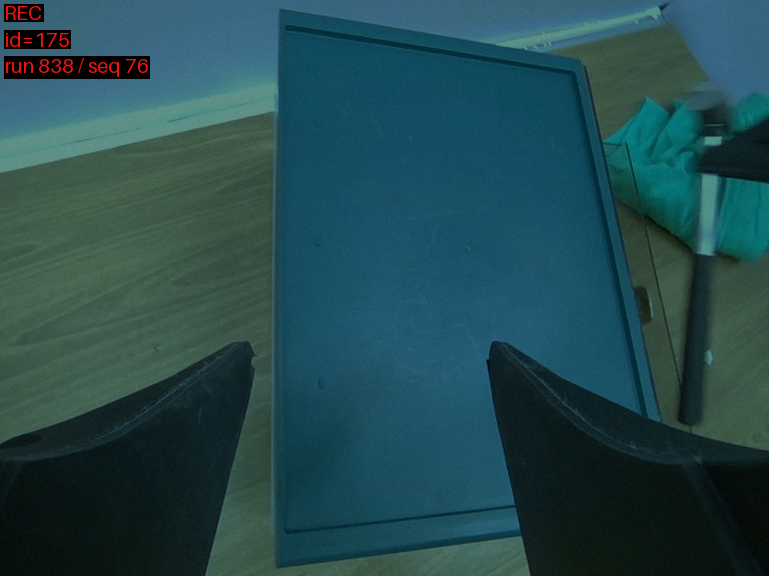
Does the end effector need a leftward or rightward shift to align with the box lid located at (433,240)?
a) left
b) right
b
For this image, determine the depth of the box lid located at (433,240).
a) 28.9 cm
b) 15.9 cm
a
